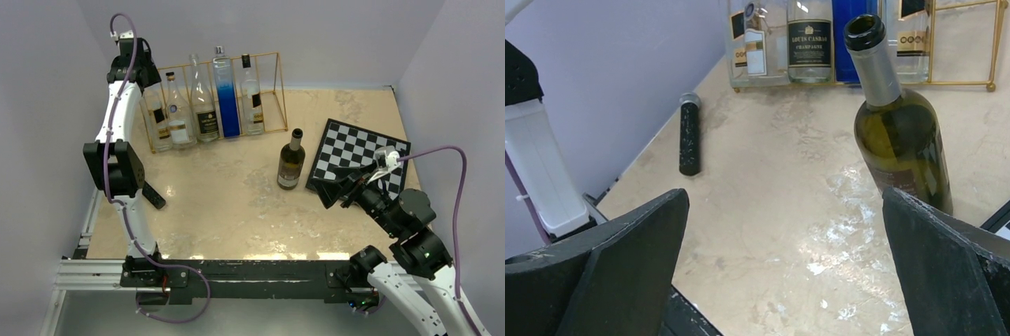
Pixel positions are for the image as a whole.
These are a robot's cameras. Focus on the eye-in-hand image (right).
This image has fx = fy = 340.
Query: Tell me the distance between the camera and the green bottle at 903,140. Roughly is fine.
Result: 29 cm.
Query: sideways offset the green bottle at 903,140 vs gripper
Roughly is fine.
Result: Right by 10 cm.
